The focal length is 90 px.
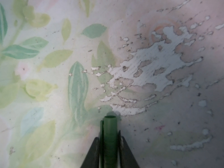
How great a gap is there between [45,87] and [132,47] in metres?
0.105

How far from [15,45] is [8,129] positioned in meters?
0.092

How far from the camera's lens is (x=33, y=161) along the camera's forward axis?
96 millimetres

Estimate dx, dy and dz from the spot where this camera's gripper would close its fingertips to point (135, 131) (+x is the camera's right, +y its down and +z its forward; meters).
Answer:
(0.029, -0.009, 0.004)

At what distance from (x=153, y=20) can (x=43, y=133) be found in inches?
6.52

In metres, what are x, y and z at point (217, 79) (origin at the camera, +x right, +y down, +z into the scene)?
(0.104, -0.004, 0.099)

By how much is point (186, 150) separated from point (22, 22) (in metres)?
0.223

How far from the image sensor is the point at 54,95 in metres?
0.102

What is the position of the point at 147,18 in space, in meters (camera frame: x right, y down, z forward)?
(0.038, -0.066, 0.107)

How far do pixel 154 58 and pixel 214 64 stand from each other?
58 millimetres

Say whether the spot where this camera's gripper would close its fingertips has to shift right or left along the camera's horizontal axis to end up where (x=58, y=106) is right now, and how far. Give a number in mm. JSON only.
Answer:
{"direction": "left", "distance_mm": 54}

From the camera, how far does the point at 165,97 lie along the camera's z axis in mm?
98

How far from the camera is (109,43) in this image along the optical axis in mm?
106

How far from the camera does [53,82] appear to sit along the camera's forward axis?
0.103 meters

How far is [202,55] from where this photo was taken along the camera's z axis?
0.101 m

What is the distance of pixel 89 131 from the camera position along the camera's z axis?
3.83 inches

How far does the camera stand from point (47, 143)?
98 millimetres

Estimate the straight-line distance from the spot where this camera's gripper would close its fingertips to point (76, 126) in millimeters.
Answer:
36

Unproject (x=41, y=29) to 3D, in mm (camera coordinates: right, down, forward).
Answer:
(-83, -60, 110)

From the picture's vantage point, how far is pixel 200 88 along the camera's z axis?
0.322 ft

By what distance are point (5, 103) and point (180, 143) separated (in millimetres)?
195

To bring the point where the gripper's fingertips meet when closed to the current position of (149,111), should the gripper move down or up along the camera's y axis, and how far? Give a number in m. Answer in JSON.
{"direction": "up", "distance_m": 0.028}
